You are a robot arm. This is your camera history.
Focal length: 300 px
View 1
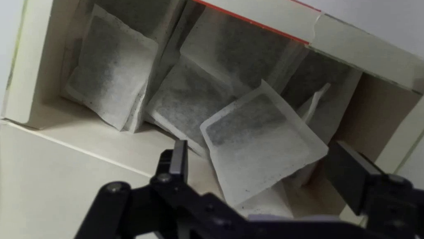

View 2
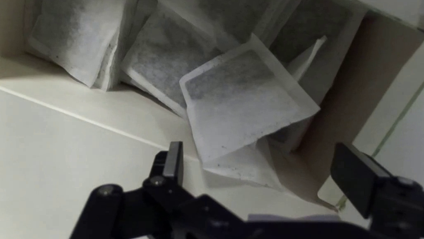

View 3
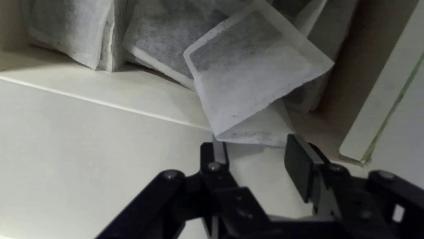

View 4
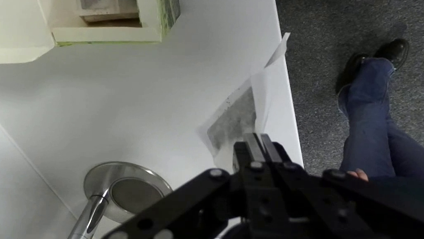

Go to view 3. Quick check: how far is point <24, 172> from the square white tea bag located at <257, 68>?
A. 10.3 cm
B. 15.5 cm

B.

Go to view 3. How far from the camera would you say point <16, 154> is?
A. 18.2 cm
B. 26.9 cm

A.

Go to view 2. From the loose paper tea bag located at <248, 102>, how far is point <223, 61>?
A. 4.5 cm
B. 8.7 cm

A.

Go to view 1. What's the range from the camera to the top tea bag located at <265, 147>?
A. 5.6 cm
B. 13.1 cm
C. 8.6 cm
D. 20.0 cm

D.

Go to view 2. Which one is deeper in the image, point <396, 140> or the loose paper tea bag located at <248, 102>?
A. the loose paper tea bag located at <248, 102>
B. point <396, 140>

B.

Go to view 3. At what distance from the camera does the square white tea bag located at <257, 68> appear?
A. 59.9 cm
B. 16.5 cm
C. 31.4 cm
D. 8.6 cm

B.

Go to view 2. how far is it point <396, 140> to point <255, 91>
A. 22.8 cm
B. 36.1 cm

A.

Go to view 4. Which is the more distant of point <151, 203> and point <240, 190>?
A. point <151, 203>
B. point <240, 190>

A.

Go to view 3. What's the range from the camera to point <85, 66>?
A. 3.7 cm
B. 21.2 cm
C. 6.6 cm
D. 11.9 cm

B.

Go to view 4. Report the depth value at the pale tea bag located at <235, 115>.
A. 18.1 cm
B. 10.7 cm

A.

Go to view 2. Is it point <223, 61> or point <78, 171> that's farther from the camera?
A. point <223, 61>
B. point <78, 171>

A.

